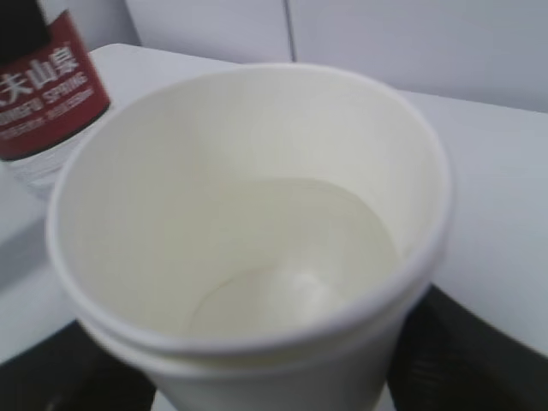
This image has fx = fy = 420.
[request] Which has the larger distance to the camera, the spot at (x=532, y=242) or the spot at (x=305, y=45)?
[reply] spot at (x=305, y=45)
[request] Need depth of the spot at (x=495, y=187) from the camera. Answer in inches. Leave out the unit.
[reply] 9
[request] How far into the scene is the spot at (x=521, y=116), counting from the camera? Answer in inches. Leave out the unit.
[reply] 11
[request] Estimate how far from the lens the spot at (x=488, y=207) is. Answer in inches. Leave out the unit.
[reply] 9
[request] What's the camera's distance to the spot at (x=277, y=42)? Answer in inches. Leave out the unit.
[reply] 16
